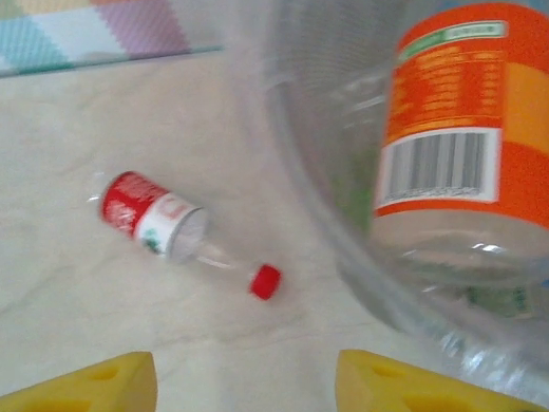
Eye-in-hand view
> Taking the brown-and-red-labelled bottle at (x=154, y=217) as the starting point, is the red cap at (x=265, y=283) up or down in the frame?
Down
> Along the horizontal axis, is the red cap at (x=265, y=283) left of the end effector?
No
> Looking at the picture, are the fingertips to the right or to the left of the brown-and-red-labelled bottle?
Right
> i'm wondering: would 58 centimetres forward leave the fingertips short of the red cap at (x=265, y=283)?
No
